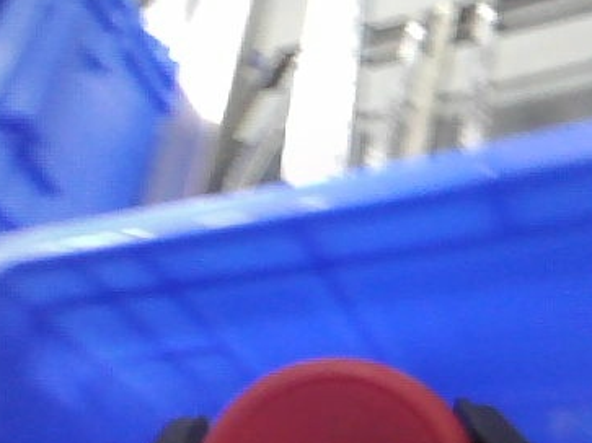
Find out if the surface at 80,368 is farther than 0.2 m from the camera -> yes
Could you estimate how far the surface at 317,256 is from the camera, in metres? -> 0.30 m
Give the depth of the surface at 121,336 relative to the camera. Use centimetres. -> 36 cm
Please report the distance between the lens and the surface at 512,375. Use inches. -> 14 in
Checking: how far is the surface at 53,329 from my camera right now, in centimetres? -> 35 cm
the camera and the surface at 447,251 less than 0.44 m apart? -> yes
